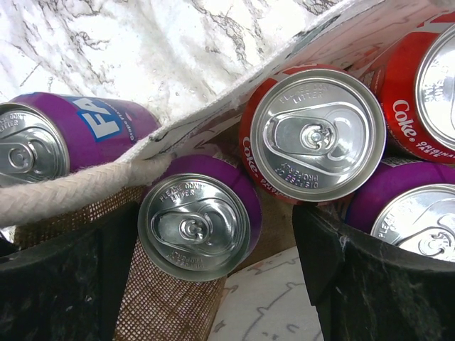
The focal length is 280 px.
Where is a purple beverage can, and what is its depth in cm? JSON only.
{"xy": [55, 135], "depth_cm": 13.4}
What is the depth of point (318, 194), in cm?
11.4
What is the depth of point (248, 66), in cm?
22.1
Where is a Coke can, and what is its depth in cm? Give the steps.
Location: (313, 124)
Edges: (239, 140), (384, 127)
Size in pixels = sqrt((384 - 239)^2 + (140 - 127)^2) = 146 px
Physical size ≈ 5.8 cm
Distance from the camera = focal length * physical size / size in pixels = 280 * 5.8 / 146 = 11.1 cm
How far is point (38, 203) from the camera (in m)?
0.067
